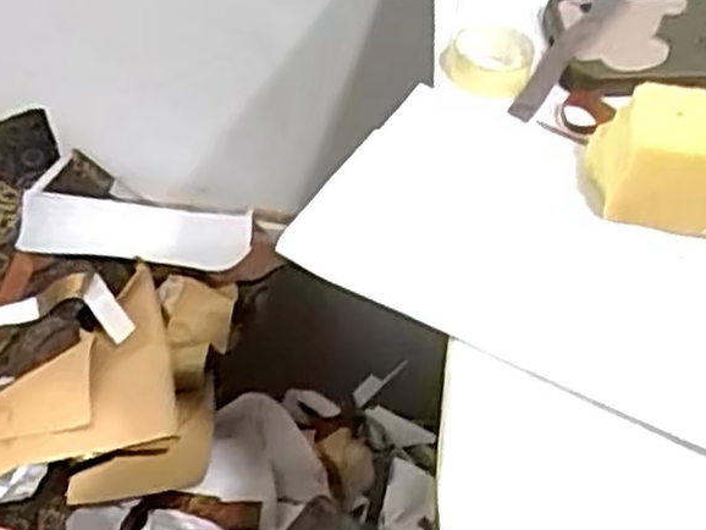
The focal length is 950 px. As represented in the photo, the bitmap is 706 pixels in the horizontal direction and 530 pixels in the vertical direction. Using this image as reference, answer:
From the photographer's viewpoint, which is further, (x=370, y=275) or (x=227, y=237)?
(x=227, y=237)

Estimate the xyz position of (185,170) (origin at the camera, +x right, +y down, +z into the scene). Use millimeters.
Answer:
(-147, -83, 841)

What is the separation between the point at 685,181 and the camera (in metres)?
0.38

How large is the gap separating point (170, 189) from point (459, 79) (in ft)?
1.45

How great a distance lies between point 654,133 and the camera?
387 mm

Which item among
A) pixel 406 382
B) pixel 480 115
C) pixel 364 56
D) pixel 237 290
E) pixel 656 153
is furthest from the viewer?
pixel 406 382

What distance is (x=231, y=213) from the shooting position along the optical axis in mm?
854

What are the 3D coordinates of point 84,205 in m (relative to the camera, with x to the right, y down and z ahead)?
(-0.238, -0.052, 0.855)

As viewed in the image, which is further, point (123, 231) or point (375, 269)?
point (123, 231)

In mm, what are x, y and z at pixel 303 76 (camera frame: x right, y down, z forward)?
(-39, -149, 754)

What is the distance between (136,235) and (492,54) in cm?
47.6

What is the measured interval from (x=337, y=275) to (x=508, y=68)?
0.491ft

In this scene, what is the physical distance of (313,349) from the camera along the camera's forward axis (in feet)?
2.94

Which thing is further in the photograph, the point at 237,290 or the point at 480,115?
the point at 237,290

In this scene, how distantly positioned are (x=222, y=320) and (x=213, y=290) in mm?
28

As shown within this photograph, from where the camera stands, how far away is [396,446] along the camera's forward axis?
83.1cm

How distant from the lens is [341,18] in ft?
2.34

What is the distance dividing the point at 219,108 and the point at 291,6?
0.12 meters

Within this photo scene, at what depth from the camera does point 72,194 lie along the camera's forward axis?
850mm

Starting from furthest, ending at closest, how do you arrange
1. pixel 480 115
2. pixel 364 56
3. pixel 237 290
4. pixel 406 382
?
pixel 406 382 → pixel 237 290 → pixel 364 56 → pixel 480 115

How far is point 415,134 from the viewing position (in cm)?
42.8

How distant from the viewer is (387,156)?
421 millimetres

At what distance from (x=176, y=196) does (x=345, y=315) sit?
18.4 cm
